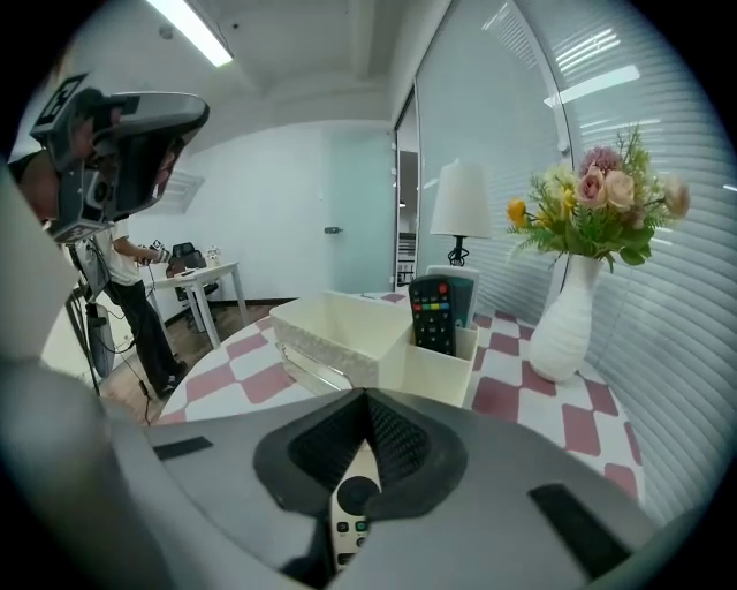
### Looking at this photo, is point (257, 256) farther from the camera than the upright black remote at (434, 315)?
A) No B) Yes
B

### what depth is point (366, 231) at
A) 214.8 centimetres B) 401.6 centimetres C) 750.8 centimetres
A

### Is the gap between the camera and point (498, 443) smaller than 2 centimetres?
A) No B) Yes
A

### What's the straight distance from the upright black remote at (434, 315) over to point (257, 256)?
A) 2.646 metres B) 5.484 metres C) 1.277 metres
A

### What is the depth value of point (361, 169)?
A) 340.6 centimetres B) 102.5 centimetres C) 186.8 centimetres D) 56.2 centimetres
C

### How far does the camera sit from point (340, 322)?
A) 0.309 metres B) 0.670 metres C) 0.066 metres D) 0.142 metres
A

